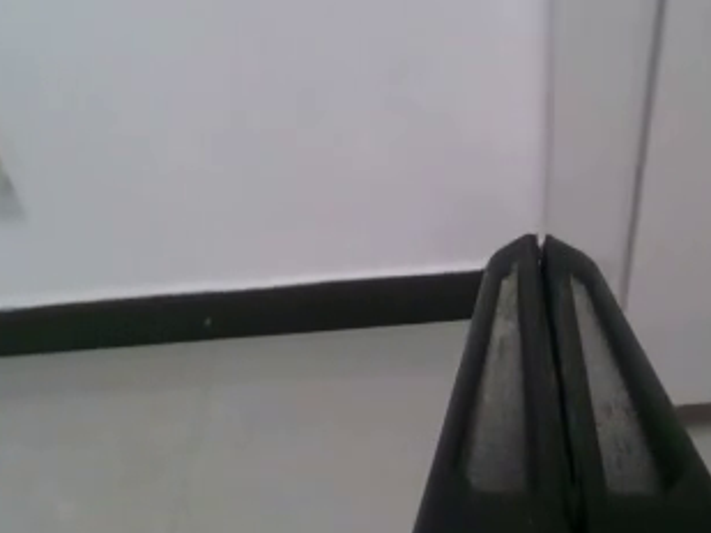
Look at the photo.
Q1. Depth to the surface at (325, 49), please.
A1. about 571 mm

Q2. Say the depth of the surface at (320, 129).
A2. about 611 mm

Q3. Are the camera and the surface at (143, 306) separated by more than 2000 mm? True or false?
A3. false

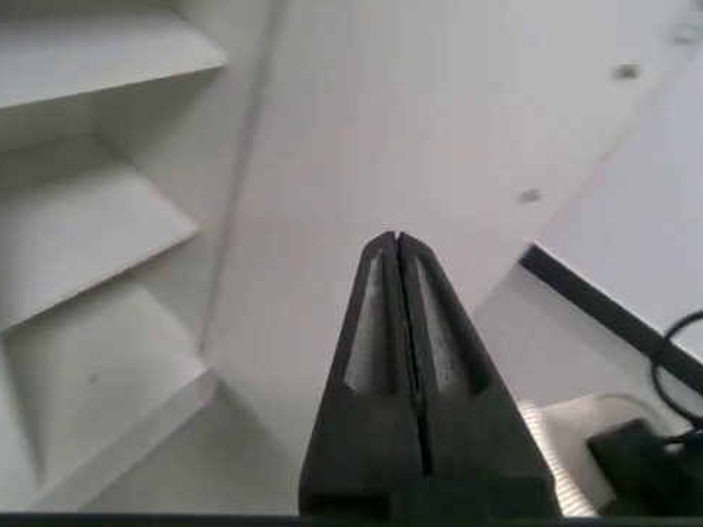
Q4. Depth to the surface at (655, 259), please.
A4. about 1197 mm

Q5. Say the depth of the surface at (633, 335).
A5. about 1323 mm

Q6. Are the camera and the surface at (672, 189) separated by more than 1500 mm? True or false?
A6. false

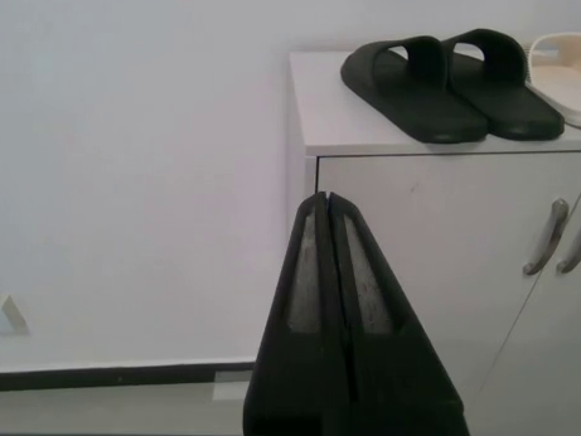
Q7. Depth to the surface at (262, 73), please.
A7. about 470 mm

Q8. Say the depth of the surface at (126, 47).
A8. about 444 mm

Q9. Are the camera and the surface at (3, 342) separated by more than 340 mm? True or false?
A9. true

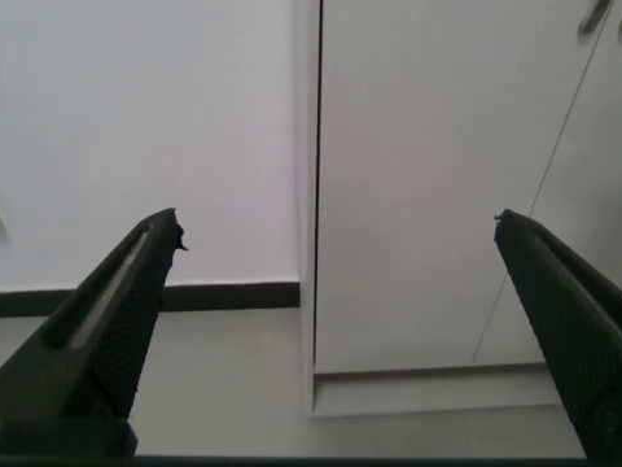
Q10. Depth to the surface at (271, 244), please.
A10. about 666 mm

Q11. Say the depth of the surface at (258, 221).
A11. about 640 mm

Q12. Are the camera and the surface at (384, 392) separated by more than 1000 mm? True or false?
A12. false

